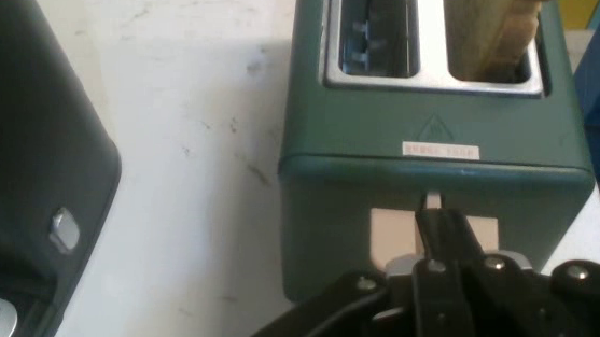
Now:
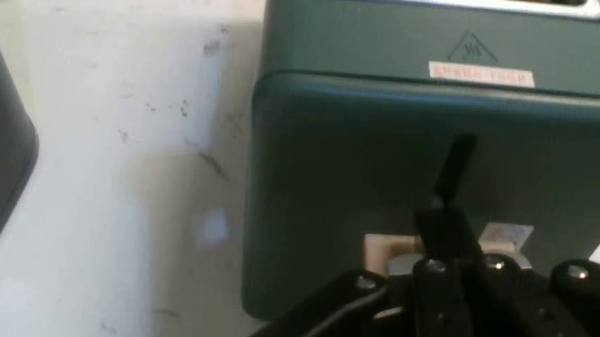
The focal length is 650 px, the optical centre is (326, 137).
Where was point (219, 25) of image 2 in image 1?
[258, 45]
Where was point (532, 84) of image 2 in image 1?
[478, 157]
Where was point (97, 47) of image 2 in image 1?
[160, 73]
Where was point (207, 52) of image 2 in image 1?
[250, 72]
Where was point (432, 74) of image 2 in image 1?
[404, 152]
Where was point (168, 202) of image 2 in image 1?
[224, 208]
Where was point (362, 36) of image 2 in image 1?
[354, 121]
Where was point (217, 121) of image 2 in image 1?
[260, 135]
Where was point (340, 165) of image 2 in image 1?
[343, 211]
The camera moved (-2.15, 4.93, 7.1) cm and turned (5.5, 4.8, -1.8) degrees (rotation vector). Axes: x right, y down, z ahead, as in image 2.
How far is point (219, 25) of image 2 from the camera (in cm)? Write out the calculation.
Same point in image 1: (258, 45)
Lens distortion: small
Corrected for the turn = (258, 45) rotated by (-5.5, -4.8, 1.8) degrees = (205, 104)
Parallax in y = 104 - 25 = 79 px
Pixels from centre = 104 - 137 = -33 px
Depth = (focal length * move down - pixels from centre * move ahead) / parallax = (650 * 4.93 - (-33) * 7.1) / 79 = (3204.5 - (-234.3)) / 79 = 3438.8 / 79 = 43.5 cm
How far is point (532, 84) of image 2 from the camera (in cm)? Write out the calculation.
Same point in image 1: (478, 157)
Lens distortion: small
Corrected for the turn = (478, 157) rotated by (-5.5, -4.8, 1.8) degrees = (421, 223)
Parallax in y = 223 - 84 = 139 px
Pixels from centre = 223 - 137 = 86 px
Depth = (focal length * move down - pixels from centre * move ahead) / parallax = (650 * 4.93 - 86 * 7.1) / 139 = (3204.5 - 610.6) / 139 = 2593.9 / 139 = 18.7 cm
